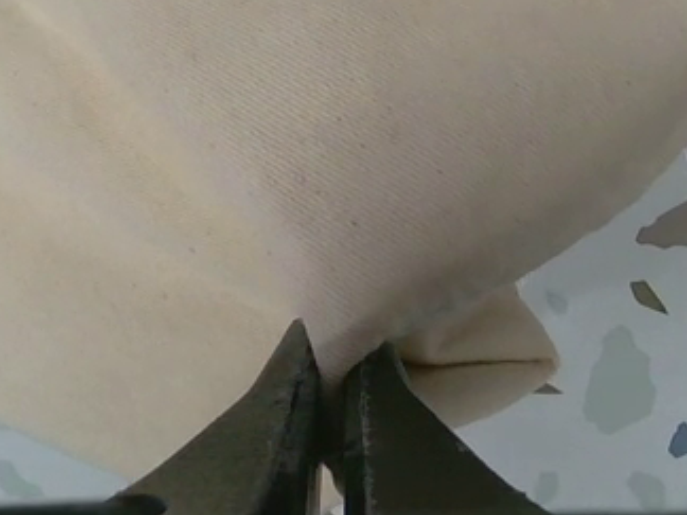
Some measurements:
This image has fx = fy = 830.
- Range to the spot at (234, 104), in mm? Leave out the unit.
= 132
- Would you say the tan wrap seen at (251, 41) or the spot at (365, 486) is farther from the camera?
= tan wrap seen at (251, 41)
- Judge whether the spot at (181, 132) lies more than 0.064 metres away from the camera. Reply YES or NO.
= YES.
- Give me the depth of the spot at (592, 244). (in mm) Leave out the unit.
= 225
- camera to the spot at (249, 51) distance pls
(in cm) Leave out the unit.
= 13.2
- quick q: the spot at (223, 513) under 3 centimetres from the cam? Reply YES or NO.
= NO.
